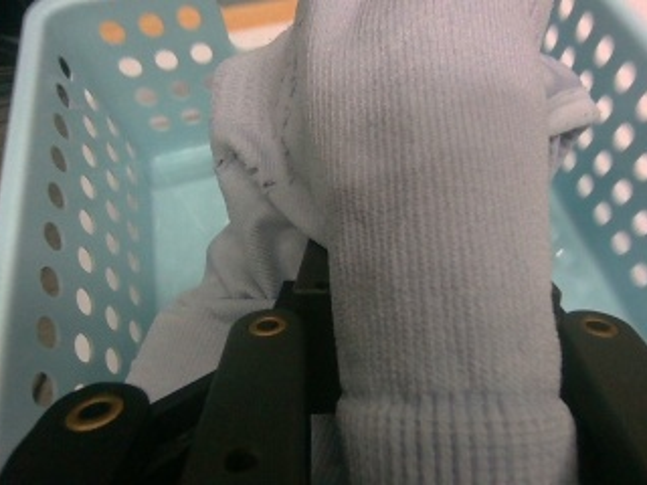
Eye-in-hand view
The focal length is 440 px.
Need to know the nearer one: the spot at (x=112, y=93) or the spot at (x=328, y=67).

the spot at (x=328, y=67)

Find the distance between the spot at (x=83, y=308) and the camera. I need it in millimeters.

143 mm

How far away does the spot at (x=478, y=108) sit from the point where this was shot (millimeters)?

65 mm

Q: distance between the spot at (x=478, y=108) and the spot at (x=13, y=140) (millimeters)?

137 mm

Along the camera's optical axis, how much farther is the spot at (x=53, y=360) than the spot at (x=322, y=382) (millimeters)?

38 mm

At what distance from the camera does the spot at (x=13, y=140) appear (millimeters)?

138 mm

